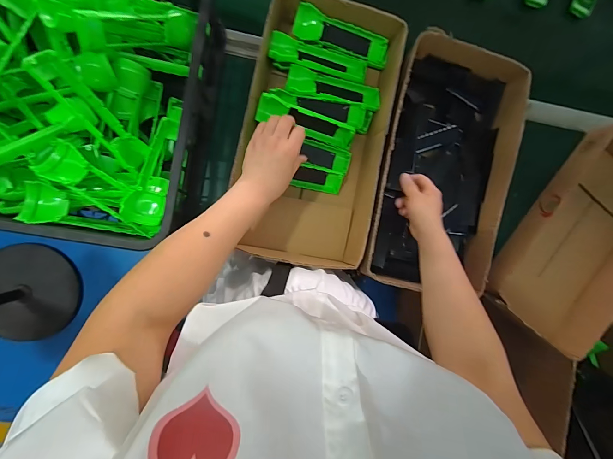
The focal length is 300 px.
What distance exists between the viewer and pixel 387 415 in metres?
0.210

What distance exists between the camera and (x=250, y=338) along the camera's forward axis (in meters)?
0.231

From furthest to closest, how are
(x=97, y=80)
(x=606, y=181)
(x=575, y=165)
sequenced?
(x=606, y=181), (x=575, y=165), (x=97, y=80)

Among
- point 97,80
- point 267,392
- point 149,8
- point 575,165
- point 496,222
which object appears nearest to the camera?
point 267,392

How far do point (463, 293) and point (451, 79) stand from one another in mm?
407

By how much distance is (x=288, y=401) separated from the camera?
0.201 m

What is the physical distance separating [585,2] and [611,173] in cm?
37.0

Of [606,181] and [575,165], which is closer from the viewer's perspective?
[575,165]

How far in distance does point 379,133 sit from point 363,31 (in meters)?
0.186

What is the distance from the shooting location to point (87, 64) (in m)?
0.400

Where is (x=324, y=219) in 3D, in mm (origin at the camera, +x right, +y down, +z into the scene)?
(33, -19, 554)

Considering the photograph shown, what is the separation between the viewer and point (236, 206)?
371 millimetres

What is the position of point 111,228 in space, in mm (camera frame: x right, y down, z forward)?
(-267, -2, 416)

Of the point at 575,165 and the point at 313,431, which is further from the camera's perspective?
the point at 575,165

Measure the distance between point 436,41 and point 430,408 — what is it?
0.554 metres

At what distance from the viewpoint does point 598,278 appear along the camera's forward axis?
62.8 centimetres

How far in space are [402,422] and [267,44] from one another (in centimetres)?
53.4

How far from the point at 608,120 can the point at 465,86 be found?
0.294 meters

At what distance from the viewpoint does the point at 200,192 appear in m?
0.525

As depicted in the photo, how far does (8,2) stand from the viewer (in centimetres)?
38.2

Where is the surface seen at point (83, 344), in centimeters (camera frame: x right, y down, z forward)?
(-18.2, 9.4, 24.8)

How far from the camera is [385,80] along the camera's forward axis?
1.775ft

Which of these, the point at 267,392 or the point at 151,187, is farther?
the point at 151,187
